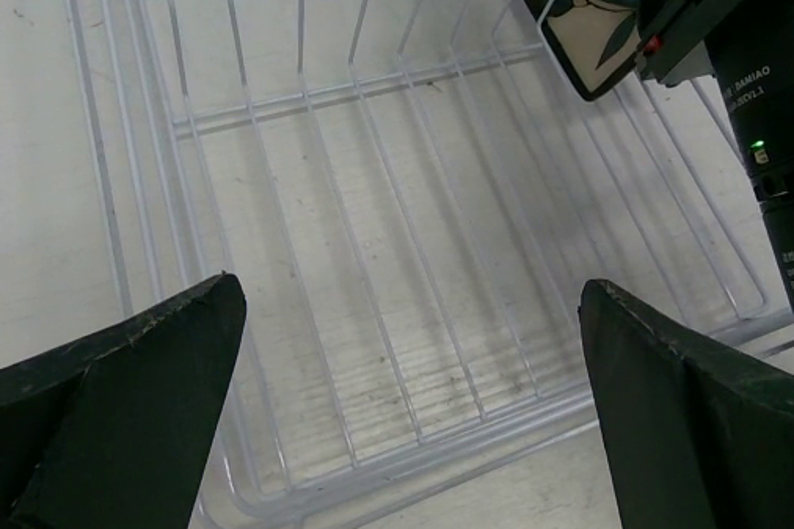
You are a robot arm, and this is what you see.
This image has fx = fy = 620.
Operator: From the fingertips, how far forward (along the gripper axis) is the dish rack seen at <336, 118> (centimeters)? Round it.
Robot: 19 centimeters
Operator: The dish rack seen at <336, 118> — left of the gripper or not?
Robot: Yes
